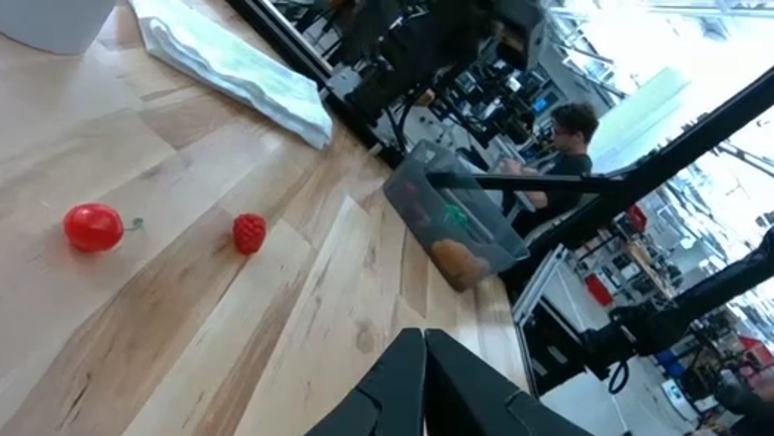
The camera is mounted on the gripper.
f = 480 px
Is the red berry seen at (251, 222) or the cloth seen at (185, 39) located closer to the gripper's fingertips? red berry
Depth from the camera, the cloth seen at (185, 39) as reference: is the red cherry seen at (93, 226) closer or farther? closer
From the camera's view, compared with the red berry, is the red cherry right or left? left
